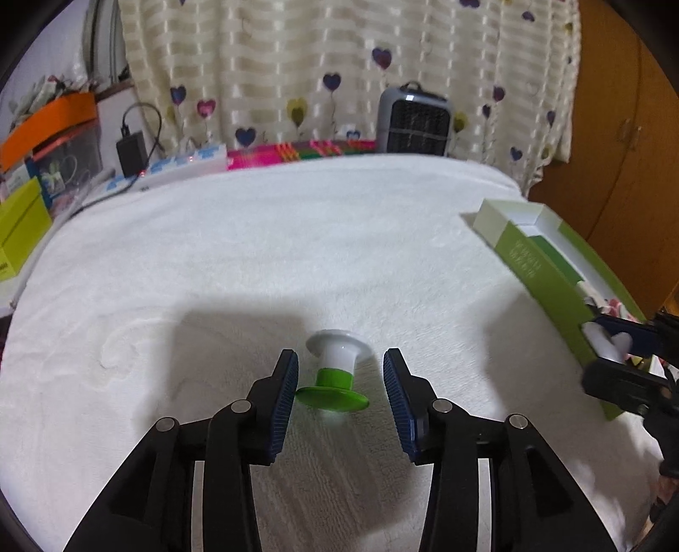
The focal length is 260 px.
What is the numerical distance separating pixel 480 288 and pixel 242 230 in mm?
200

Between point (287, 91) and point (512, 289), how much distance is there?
1.901ft

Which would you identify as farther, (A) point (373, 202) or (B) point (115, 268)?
(A) point (373, 202)

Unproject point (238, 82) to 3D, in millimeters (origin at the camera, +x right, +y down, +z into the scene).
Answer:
(-206, -424, 384)

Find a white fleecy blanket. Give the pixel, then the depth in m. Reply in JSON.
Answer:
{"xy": [263, 263], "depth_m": 0.183}

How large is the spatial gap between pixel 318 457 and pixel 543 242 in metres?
0.336

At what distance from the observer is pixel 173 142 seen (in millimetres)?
437

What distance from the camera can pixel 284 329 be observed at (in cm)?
14.9

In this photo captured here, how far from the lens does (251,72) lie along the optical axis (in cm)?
38.5

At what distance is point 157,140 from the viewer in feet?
1.296

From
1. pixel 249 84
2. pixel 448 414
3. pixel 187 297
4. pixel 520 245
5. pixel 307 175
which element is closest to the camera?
pixel 448 414

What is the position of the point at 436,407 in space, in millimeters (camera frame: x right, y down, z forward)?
(31, 38, 73)

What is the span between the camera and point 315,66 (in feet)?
1.351

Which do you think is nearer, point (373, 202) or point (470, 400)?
point (470, 400)

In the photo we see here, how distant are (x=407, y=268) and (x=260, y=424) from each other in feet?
0.511

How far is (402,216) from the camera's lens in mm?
242

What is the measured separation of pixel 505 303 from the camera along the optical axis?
177mm

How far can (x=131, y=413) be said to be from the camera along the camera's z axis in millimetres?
97
